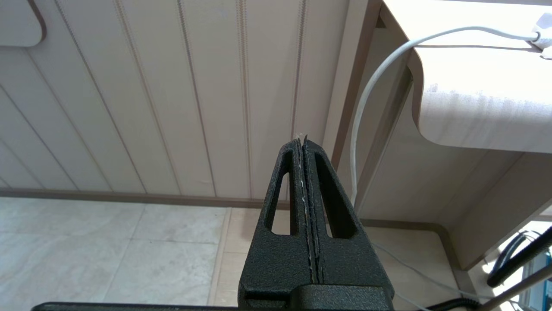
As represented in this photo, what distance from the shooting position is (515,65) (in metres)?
0.239

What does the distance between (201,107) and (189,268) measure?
455 mm

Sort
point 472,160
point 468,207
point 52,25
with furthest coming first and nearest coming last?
point 468,207
point 472,160
point 52,25

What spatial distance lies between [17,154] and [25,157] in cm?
2.2

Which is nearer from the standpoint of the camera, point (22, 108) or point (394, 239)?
point (22, 108)

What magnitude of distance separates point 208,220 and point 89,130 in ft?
1.393

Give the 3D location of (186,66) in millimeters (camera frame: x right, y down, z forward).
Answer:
(-196, -205, 611)

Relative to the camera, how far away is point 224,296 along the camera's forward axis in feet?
2.457

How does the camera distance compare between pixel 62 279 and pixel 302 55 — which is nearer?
pixel 302 55

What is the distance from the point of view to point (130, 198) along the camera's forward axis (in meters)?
0.927

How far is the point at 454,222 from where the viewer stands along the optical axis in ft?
2.831

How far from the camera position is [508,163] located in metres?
0.669

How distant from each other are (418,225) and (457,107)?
790 millimetres

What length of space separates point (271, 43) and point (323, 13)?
0.116 metres

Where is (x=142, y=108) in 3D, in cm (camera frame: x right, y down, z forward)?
(-33.0, -12.8, 68.8)

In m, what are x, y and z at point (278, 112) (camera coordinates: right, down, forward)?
(0.008, -0.118, 0.693)

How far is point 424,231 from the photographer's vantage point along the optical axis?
90.2cm

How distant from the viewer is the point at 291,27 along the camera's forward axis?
0.549 meters

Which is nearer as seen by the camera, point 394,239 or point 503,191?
point 503,191

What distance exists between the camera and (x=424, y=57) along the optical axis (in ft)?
0.796

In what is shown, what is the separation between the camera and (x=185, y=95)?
0.661m

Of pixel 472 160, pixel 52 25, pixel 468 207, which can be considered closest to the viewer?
pixel 52 25

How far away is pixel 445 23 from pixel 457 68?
0.322ft
